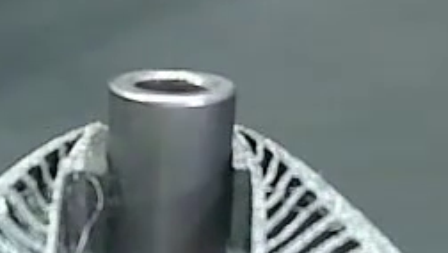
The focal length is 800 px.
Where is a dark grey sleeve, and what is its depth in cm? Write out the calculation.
Position in the image: (166, 195)
Opposite edges: (107, 199), (229, 205)
Size in pixels = sqrt((229 - 107)^2 + (205 - 199)^2) = 122 px
Real size ≈ 1.9 cm
Distance from the camera = focal length * real size / size in pixels = 800 * 1.9 / 122 = 12.5 cm
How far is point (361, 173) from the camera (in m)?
0.258
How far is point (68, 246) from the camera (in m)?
0.108
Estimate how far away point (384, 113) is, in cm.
27.2
